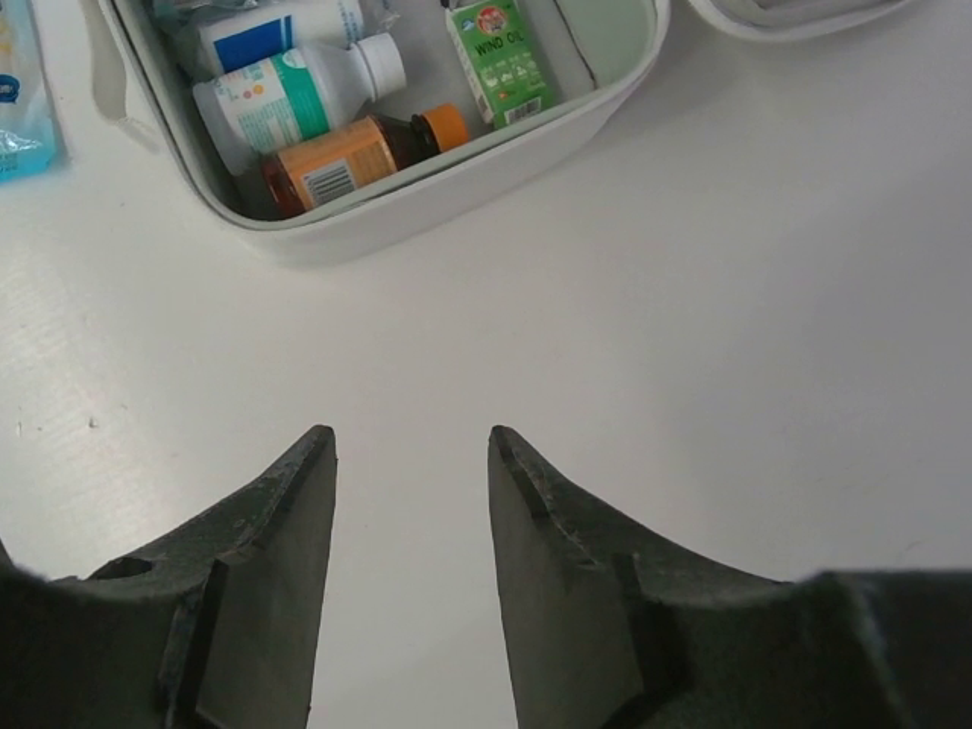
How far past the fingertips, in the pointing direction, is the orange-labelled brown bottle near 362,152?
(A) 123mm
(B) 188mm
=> (B) 188mm
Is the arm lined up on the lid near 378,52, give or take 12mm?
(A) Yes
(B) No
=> (B) No
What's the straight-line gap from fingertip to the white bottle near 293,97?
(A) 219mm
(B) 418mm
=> (A) 219mm
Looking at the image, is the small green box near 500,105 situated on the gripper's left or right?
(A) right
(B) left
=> (A) right
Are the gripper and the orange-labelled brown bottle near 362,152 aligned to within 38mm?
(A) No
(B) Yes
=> (A) No
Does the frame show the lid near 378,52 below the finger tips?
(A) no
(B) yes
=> (A) no
